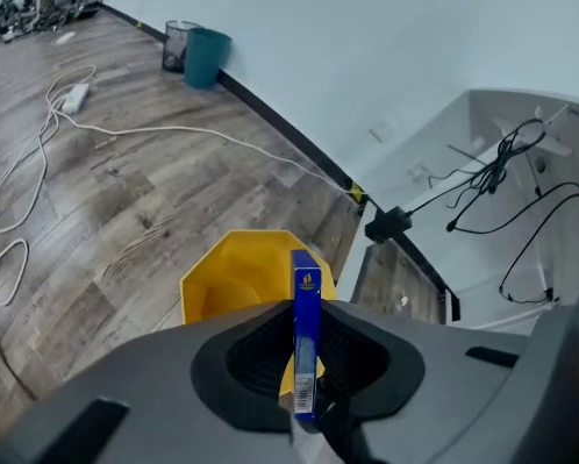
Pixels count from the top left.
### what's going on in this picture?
a gripper is holding a slim blue box above a yellow container on a wood-look floor, with cables and a couple of waste bins near a white wall.

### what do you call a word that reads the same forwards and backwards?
a palindrome

### Report the depth value at the slim blue cardboard box at pixel 306,323.
95 mm

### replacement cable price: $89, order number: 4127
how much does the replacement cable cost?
$89

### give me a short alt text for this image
a slim blue box held by a gripper over a yellow container.

### What distance separates the surface at 254,58 from the camera?
684 mm

### Compared to the surface at 171,226, how much farther from the lens is the surface at 361,190?
407 mm

